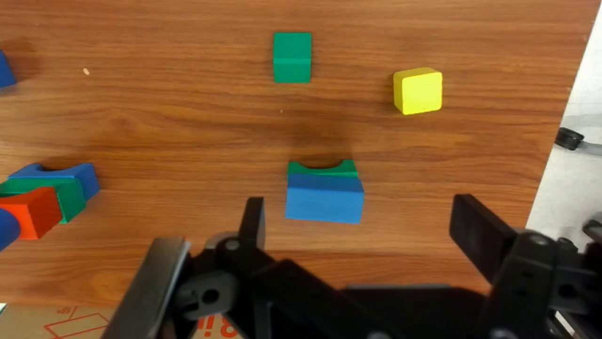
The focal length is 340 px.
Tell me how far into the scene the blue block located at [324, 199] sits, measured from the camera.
Somewhere near 11 in.
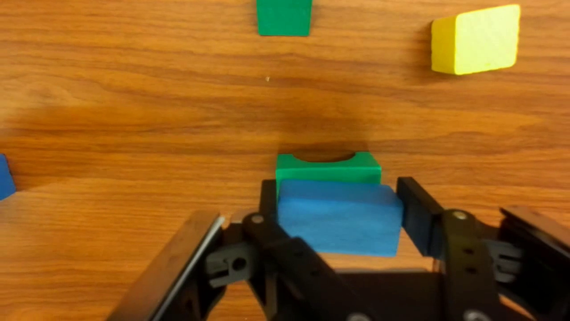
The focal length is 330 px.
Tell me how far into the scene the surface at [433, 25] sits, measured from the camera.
Somewhere near 7 in.
